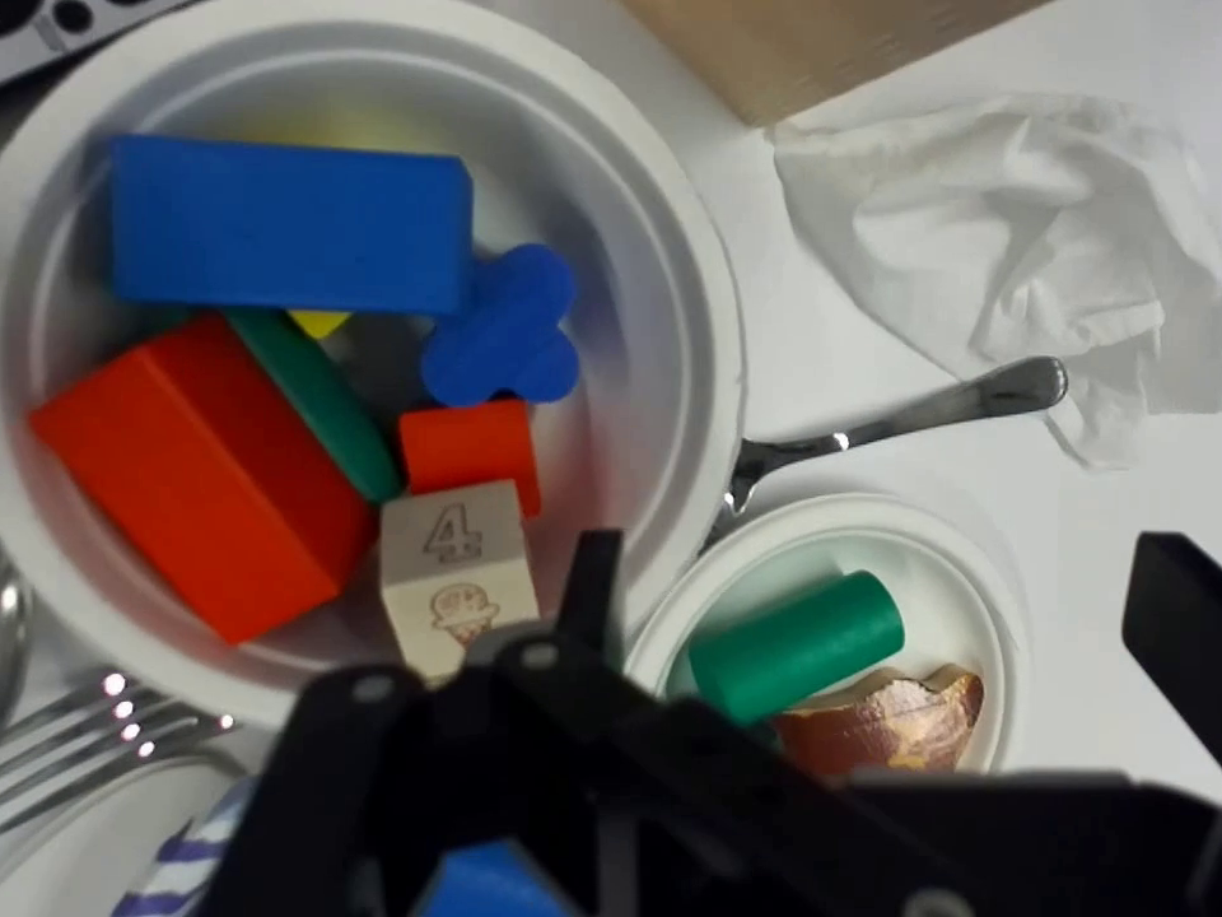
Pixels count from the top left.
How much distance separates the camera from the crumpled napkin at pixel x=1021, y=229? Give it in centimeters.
28.8 centimeters
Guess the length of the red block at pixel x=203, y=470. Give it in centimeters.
5.9 centimeters
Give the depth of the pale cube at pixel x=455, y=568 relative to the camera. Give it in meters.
0.194 meters
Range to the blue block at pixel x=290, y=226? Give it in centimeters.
16.7 centimeters
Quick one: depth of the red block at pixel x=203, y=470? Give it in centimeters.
18.0 centimeters
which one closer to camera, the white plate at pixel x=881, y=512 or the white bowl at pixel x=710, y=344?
the white bowl
